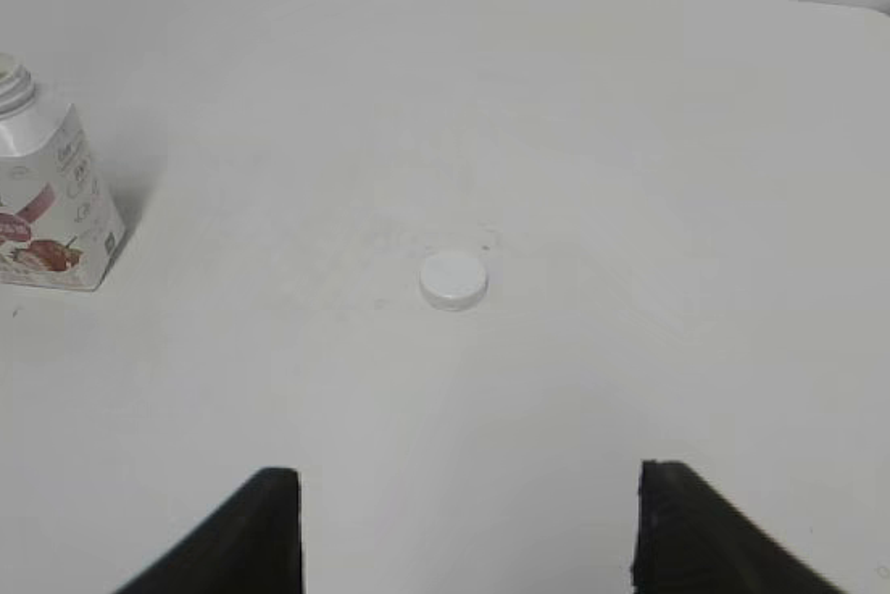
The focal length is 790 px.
lateral correction for the bottle ... left
the bottle depth ... 38.0 cm
fingertip distance (the white cap at pixel (453, 275)) ... 31.7 cm
